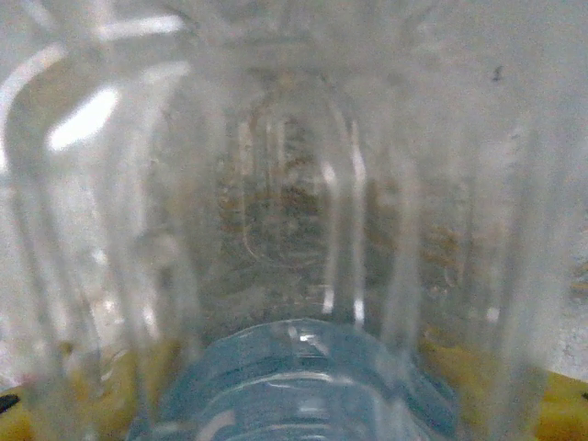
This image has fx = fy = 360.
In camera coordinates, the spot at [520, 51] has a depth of 0.07m.
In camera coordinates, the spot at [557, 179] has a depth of 0.08m.
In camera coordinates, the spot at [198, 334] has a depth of 0.10m.
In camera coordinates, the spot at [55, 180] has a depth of 0.09m.
